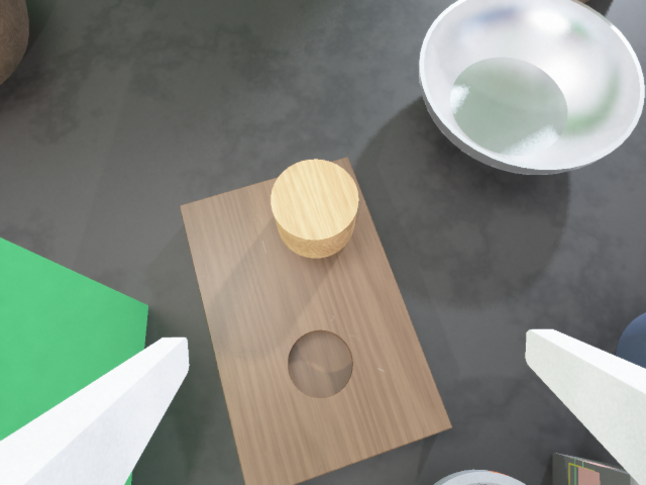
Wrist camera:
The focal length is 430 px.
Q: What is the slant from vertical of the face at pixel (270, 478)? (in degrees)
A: 90°.
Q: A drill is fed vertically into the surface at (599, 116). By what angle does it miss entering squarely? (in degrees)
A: 45°.
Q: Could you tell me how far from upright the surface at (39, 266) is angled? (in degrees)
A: 0°.
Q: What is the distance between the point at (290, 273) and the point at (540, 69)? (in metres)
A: 0.202 metres.
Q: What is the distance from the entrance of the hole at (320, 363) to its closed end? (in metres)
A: 0.008 metres.
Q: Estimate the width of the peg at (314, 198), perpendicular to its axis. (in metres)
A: 0.041 metres.
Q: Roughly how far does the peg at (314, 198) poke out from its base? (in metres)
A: 0.029 metres.
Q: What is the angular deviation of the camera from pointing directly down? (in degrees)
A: 18°.
